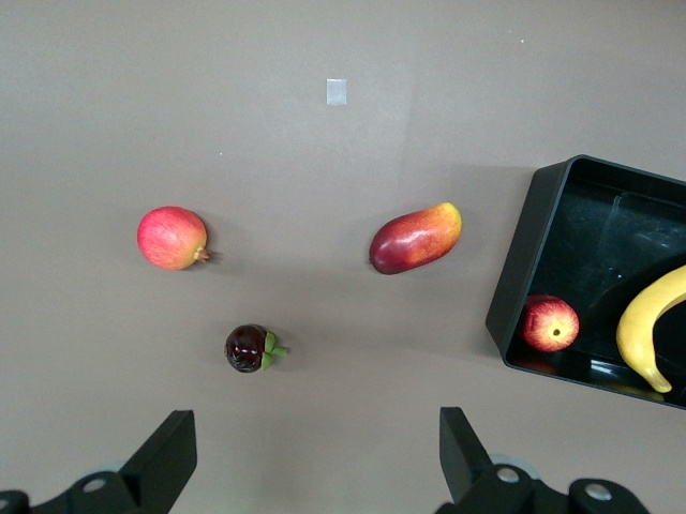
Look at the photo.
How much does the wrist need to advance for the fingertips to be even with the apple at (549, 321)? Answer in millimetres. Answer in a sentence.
Counting only the direction the gripper points, the apple at (549, 321) is ahead of the jaw tips by 327 mm.
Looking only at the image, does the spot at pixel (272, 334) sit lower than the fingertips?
No.
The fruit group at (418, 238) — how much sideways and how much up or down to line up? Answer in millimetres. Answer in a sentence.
The horizontal and vertical correction to target the fruit group at (418, 238) is 93 mm right and 61 mm up.
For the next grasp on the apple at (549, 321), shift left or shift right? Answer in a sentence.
Horizontally, the apple at (549, 321) is offset from the gripper to the right.
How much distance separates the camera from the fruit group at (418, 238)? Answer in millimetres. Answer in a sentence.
The range from the camera to the fruit group at (418, 238) is 481 mm.
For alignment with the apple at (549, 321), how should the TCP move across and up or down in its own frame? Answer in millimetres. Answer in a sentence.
To center the apple at (549, 321) on the tool axis, the gripper moves 252 mm right and 38 mm down.
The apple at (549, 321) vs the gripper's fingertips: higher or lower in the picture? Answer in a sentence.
In the picture, the apple at (549, 321) appears higher than the gripper's fingertips.
